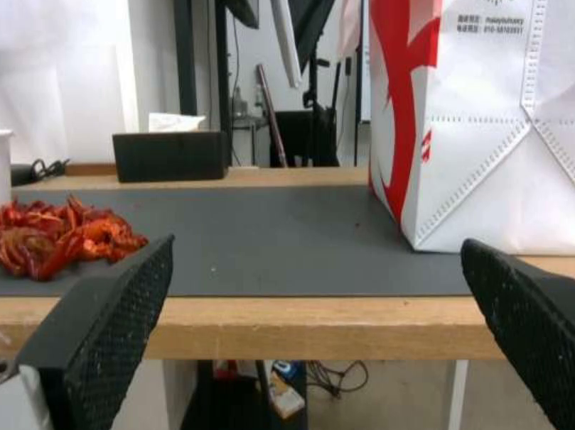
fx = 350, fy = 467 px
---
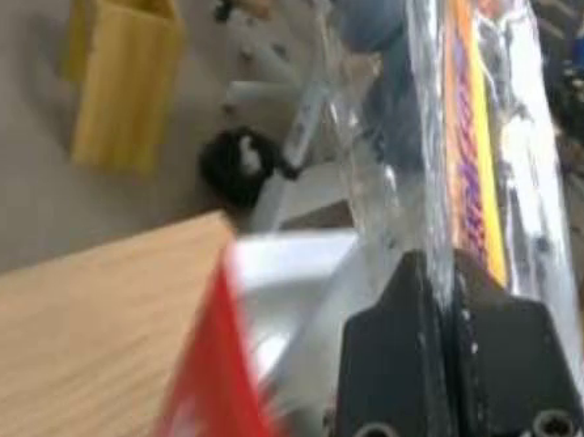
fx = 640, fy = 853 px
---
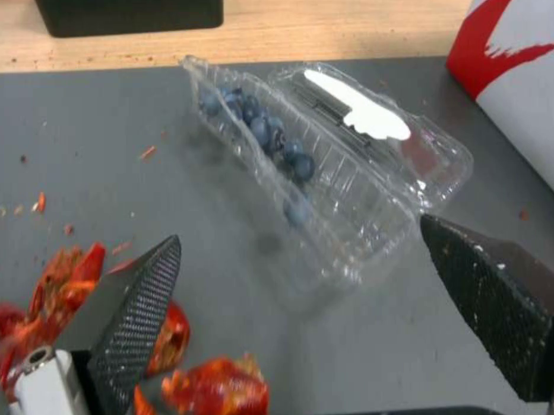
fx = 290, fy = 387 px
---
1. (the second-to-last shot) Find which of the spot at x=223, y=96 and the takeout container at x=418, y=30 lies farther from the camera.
spot at x=223, y=96
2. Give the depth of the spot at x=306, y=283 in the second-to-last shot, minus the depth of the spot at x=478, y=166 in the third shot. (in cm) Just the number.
12.4
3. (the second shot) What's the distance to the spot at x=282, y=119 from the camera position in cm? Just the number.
255.3
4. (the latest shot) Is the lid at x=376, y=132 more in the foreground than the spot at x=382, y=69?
Yep.
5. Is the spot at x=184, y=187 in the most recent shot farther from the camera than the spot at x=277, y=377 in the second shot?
Nope.
